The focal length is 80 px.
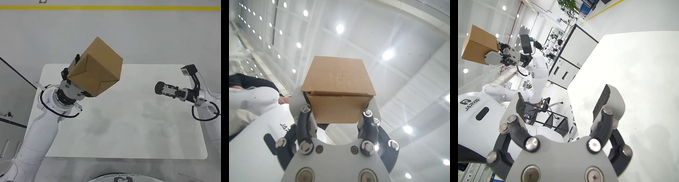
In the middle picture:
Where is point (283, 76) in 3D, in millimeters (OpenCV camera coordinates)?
(-6517, -1887, 9845)

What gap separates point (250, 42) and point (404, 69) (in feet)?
52.454

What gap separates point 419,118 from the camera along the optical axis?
4.693 meters

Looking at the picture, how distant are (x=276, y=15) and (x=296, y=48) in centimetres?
375.5

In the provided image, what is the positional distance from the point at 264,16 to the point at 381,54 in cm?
1155.2

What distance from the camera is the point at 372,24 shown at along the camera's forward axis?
4590 mm

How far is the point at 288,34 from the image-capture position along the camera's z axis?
7.836 m

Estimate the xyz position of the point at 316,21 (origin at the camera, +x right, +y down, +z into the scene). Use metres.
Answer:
(-1.585, -5.539, 6.208)

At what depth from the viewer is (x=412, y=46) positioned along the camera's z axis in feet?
13.879

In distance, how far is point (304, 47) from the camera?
25.422ft

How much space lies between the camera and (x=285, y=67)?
9.779 metres

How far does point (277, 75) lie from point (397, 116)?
42.154 ft

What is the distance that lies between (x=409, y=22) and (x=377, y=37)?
5.413 ft

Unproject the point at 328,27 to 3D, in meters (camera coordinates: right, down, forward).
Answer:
(-0.596, -4.831, 6.029)

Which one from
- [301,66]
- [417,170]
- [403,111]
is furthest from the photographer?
[301,66]

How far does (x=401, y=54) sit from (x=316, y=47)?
649.5 cm

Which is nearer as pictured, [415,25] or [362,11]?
[415,25]

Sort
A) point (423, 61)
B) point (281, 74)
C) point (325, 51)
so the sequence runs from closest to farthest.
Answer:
1. point (423, 61)
2. point (325, 51)
3. point (281, 74)

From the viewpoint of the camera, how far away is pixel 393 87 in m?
5.434

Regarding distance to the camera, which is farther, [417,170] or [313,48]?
[313,48]

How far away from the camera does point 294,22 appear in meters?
7.046

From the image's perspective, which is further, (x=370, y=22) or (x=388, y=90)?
(x=388, y=90)

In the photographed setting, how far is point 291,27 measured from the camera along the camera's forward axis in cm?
741.2
